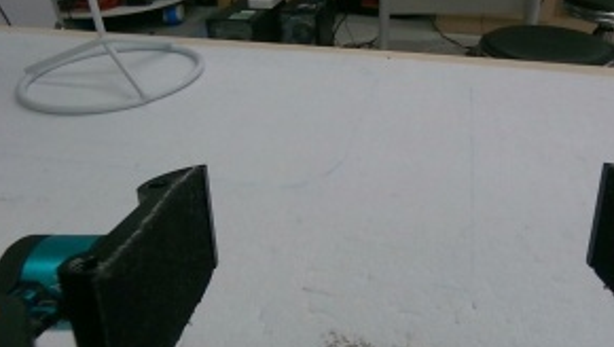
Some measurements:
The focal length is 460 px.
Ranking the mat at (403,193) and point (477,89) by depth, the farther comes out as point (477,89).
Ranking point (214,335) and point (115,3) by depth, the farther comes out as point (115,3).
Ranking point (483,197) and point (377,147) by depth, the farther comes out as point (377,147).
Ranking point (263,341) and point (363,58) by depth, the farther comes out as point (363,58).
